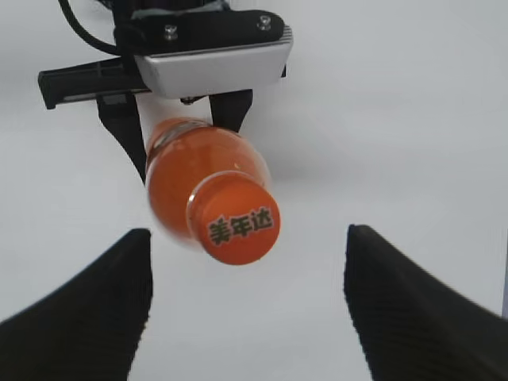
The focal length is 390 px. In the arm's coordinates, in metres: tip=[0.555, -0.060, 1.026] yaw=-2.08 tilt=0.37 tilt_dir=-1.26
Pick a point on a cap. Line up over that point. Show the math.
Cap: at (238, 218)
Going straight down, the gripper lands at: (242, 245)
Error right in the picture: about -0.002 m
Error up in the picture: about 0.009 m
Picture right, in the arm's axes = (cos(yaw), sin(yaw)) = (cos(-2.08), sin(-2.08)) = (-0.487, -0.873)
Picture up, in the arm's axes = (-sin(yaw), cos(yaw)) = (0.873, -0.487)
Move = error right * picture right + error up * picture up = -0.002 * (-0.487, -0.873) + 0.009 * (0.873, -0.487) = (0.009, -0.003) m
New position = tip + move = (0.555, -0.060) + (0.009, -0.003) = (0.564, -0.063) m
Length of the move = sqrt(0.009^2 + (-0.003)^2) = 0.009 m
Lined up already (within 0.02 m)? 0.009 < 0.02, so yes
